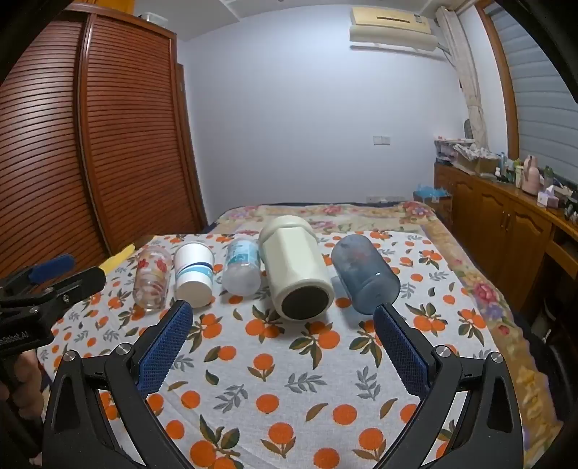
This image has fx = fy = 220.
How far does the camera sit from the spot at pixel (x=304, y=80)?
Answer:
1.74 m.
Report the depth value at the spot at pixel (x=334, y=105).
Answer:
1.80 m.
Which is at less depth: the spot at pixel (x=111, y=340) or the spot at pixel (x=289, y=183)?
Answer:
The spot at pixel (x=111, y=340).
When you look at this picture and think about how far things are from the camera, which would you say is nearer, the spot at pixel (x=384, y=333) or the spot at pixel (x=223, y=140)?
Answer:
The spot at pixel (x=384, y=333).
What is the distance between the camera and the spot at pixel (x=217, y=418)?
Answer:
0.15 m.
